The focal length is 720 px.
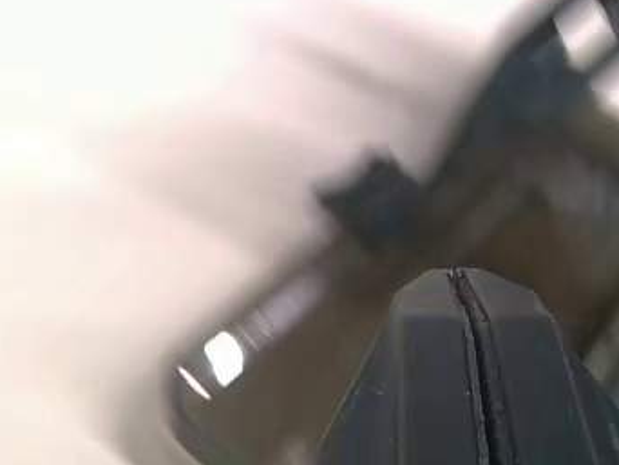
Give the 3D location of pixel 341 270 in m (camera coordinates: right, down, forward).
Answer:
(0.010, 0.011, 0.216)

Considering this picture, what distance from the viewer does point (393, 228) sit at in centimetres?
22.6

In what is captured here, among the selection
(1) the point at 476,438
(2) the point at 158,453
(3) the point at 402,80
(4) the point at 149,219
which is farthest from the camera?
(3) the point at 402,80

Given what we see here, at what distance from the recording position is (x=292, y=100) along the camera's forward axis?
27.3 cm

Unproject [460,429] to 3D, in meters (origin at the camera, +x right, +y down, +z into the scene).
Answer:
(0.013, 0.017, 0.061)

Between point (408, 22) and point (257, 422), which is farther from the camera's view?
point (408, 22)

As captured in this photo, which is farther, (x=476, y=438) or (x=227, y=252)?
(x=227, y=252)

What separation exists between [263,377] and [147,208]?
0.07 m

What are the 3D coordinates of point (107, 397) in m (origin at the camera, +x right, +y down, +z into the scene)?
(-0.049, 0.041, 0.182)

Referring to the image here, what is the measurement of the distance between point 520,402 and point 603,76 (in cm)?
19.1

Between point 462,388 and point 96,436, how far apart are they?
13.2cm

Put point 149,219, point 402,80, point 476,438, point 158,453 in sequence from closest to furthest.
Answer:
point 476,438
point 158,453
point 149,219
point 402,80

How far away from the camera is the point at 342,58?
0.30m

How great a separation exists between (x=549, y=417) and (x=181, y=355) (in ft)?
0.46

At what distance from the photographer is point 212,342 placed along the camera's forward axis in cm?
19.5

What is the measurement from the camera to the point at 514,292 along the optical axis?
0.266ft

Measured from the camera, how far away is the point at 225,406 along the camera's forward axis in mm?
181

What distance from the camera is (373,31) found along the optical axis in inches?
12.54

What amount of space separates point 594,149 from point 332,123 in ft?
0.34

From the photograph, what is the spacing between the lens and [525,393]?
0.06 meters

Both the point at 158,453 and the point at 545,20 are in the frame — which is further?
the point at 545,20

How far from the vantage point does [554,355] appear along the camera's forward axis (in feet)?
0.23
